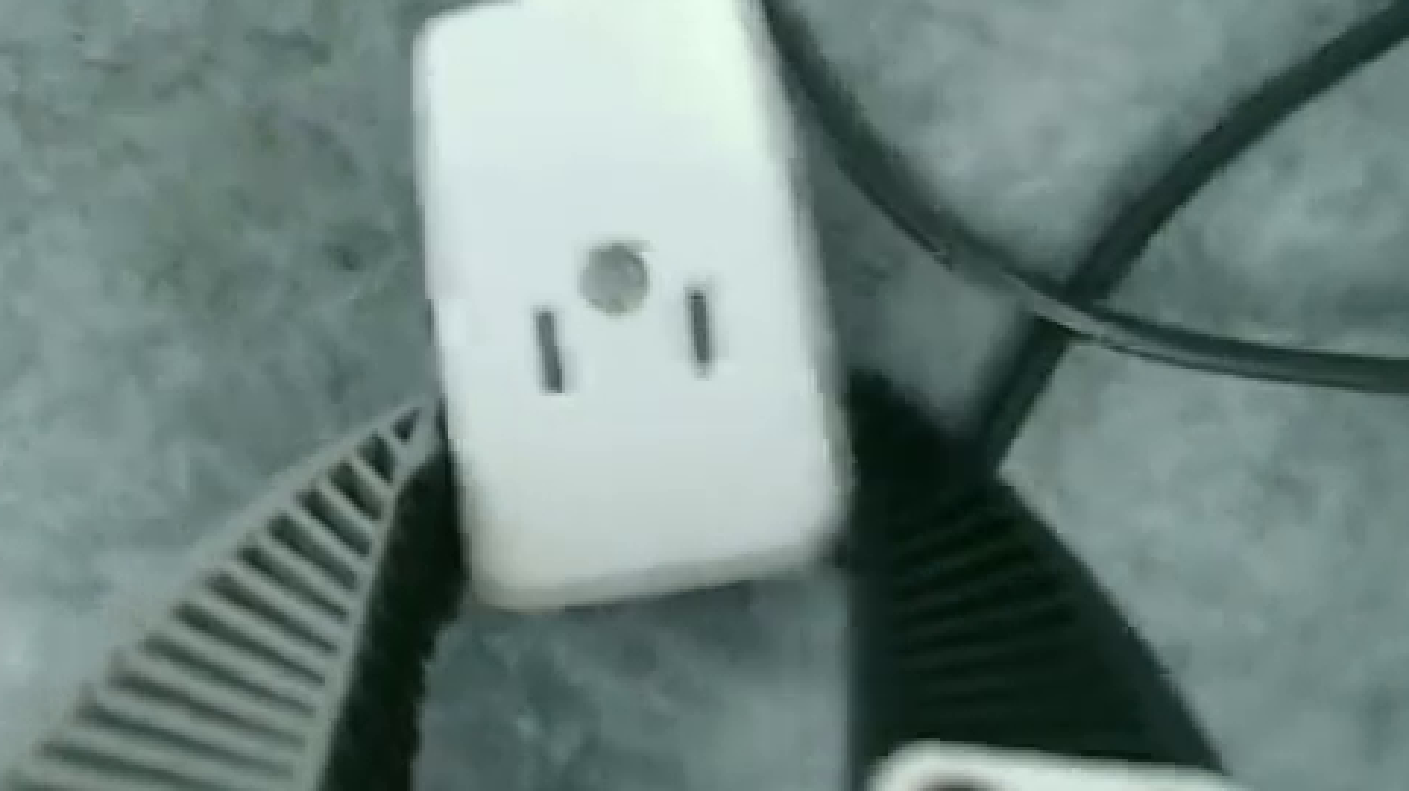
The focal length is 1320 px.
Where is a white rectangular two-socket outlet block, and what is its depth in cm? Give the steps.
Location: (634, 353)
Opposite edges: (429, 276), (806, 222)
Size in pixels = sqrt((806 - 429)^2 + (276 - 222)^2) = 381 px
Physical size ≈ 2.9 cm
Distance = focal length * physical size / size in pixels = 1320 * 2.9 / 381 = 10.0 cm
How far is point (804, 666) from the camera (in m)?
0.123
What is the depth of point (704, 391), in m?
0.099
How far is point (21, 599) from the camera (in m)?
0.124
